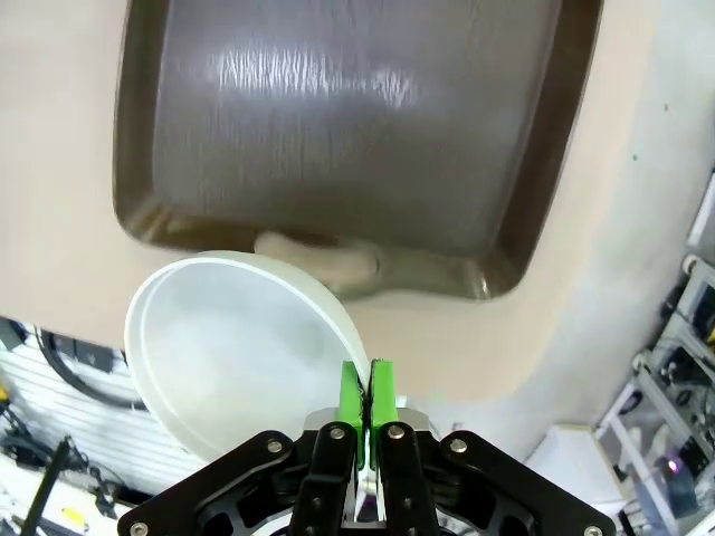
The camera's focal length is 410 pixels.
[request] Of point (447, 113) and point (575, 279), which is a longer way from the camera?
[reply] It would be point (575, 279).
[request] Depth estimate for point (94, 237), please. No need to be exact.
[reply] I'd say 0.27 metres.
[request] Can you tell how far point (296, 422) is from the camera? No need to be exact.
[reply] Close to 0.19 metres.
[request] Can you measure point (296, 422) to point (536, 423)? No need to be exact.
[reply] I get 1.91 metres.
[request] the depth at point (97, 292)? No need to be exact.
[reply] I'd say 0.30 metres.
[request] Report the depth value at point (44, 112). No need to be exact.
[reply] It's about 0.22 metres away.
